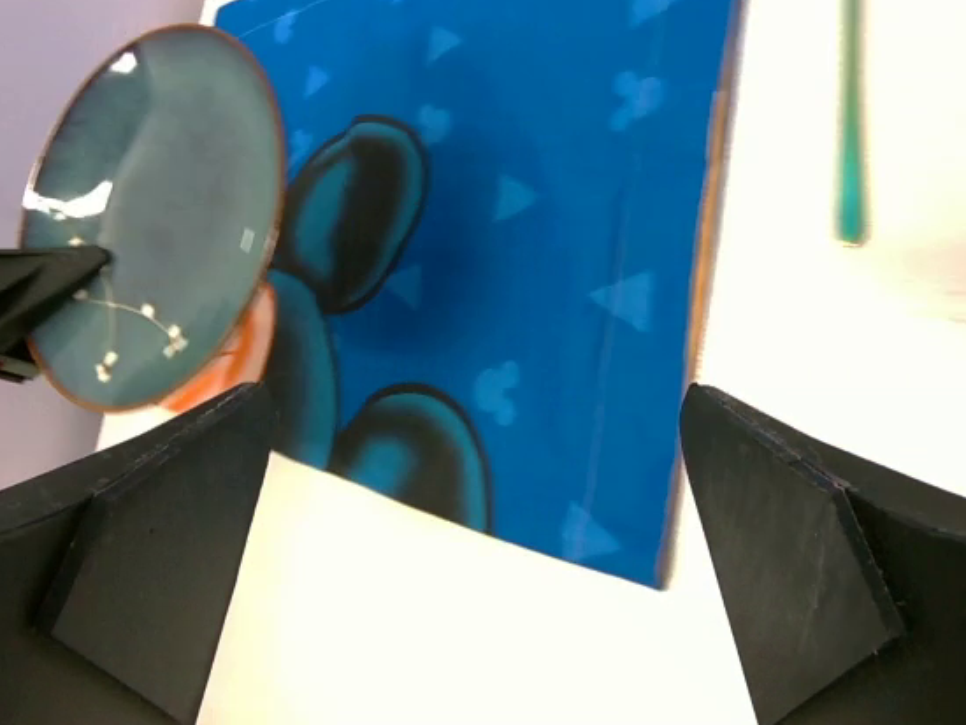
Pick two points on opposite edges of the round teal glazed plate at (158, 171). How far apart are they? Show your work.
True size ≈ 21.4 cm
Opposite edges: (63, 394), (238, 44)
Apparent size = √((238 - 63)² + (394 - 44)²) = 391 px
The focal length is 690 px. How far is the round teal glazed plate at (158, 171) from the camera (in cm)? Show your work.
Depth = focal length × true size / apparent size = 690 × 21.4 / 391 = 37.8 cm
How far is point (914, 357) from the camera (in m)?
0.265
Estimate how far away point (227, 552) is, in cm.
12.4
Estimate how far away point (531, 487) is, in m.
0.360
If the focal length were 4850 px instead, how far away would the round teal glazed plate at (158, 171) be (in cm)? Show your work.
Depth = focal length × true size / apparent size = 4850 × 21.4 / 391 = 265.4 cm
